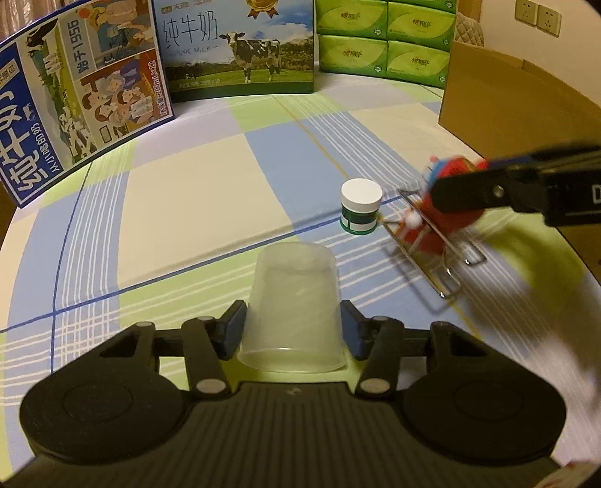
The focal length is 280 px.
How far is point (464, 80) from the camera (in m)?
0.26
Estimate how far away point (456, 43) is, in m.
0.24
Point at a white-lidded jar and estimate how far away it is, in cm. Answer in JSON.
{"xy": [361, 207], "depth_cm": 19.4}
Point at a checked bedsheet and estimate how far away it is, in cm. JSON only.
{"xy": [188, 180], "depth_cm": 26.3}
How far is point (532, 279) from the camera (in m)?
0.17
